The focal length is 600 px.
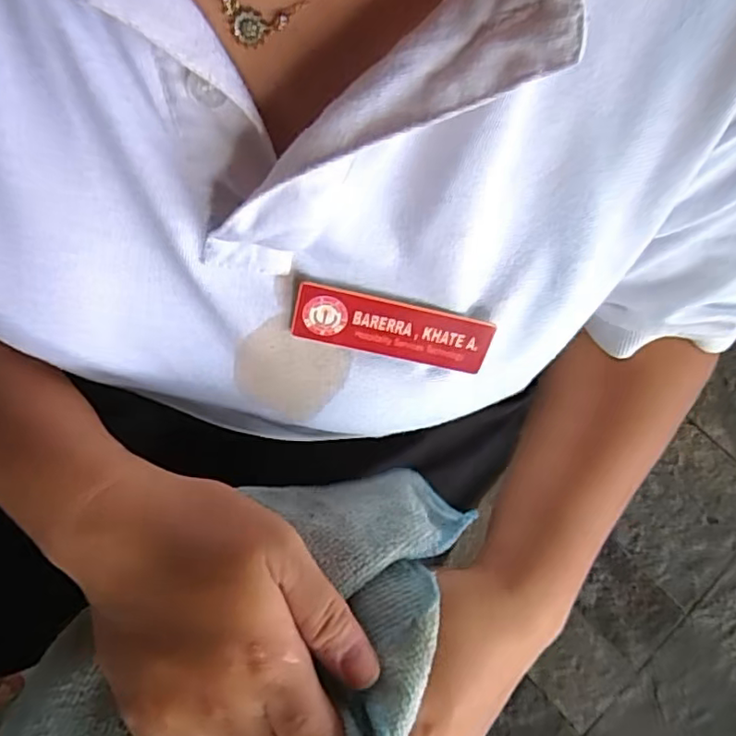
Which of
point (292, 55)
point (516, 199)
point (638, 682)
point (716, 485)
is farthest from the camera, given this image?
point (716, 485)

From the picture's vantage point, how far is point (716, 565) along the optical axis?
768mm

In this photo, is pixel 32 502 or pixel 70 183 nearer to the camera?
pixel 70 183

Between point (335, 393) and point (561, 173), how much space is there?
0.356 feet

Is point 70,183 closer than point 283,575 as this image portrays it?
Yes

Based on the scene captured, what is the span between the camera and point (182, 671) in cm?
19.6

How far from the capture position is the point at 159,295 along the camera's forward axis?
0.685 feet

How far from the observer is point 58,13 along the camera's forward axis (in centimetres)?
15.0

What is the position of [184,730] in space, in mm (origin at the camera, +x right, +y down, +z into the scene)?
(-60, 119, 198)

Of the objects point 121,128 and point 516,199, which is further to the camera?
point 516,199

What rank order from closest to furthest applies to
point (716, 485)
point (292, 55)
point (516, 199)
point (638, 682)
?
point (292, 55)
point (516, 199)
point (638, 682)
point (716, 485)

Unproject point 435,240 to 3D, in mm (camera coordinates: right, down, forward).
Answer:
(21, -40, 188)

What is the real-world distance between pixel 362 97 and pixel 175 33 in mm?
48

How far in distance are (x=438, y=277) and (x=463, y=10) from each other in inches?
3.11

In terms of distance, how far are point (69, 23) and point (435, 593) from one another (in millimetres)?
216

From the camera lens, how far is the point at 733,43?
0.503 feet

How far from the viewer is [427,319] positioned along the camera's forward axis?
0.21 m

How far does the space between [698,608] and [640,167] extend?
0.75 meters

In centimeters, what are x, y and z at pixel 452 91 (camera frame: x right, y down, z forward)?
(2.0, -6.6, 14.3)

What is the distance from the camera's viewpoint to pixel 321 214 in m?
0.18

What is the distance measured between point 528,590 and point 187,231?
189 millimetres

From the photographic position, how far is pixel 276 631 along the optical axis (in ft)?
0.66

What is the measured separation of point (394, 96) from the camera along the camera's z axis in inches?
5.81
